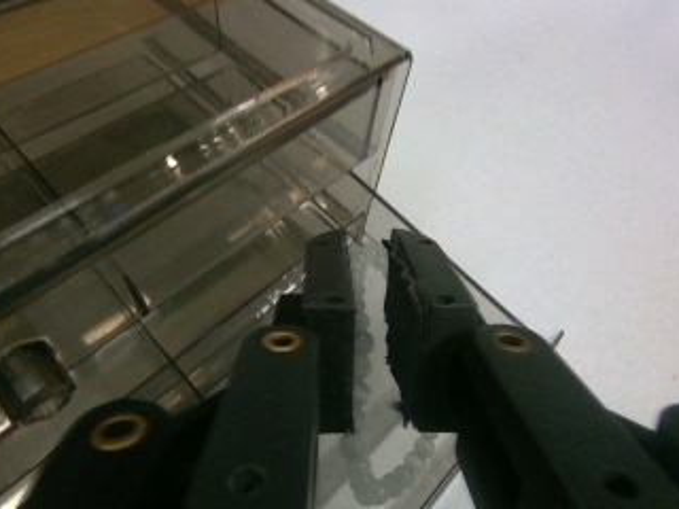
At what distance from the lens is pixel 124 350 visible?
10.6 cm

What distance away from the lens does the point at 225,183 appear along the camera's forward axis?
3.65 inches

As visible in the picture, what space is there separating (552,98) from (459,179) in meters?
0.096

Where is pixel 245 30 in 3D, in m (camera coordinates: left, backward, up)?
(0.029, -0.138, 0.068)

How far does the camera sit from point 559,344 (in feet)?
0.630

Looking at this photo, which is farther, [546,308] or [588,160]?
[588,160]

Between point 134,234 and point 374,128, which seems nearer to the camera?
point 134,234

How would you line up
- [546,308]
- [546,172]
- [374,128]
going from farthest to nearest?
[546,172] → [546,308] → [374,128]

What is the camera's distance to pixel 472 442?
0.232 ft

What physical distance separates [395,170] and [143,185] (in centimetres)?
16.6

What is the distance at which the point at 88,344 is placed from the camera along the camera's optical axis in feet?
0.306

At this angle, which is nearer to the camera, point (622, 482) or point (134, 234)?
point (622, 482)

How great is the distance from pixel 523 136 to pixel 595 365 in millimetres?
129

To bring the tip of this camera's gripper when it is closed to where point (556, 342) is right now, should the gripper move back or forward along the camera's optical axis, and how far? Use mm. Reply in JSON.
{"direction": "forward", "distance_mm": 78}

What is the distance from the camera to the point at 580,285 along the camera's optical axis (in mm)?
209

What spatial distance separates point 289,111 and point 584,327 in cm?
16.5

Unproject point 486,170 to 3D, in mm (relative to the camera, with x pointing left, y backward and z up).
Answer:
(-76, -240, 43)

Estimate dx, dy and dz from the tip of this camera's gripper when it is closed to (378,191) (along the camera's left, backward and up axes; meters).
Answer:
(-0.013, -0.110, 0.038)

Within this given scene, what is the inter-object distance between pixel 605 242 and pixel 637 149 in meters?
0.077

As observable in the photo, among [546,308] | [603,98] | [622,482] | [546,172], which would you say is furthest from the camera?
[603,98]

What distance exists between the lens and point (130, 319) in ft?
0.327

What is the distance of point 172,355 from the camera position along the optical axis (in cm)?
12.6

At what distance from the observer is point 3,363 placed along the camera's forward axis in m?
0.076

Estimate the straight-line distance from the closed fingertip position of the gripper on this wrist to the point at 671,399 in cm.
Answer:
15.2

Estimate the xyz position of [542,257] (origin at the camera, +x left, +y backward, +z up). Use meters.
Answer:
(-0.093, -0.215, -0.001)

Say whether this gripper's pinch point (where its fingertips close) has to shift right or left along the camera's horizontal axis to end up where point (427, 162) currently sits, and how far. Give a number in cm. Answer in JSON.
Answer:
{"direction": "right", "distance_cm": 3.9}

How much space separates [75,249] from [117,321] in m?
0.027
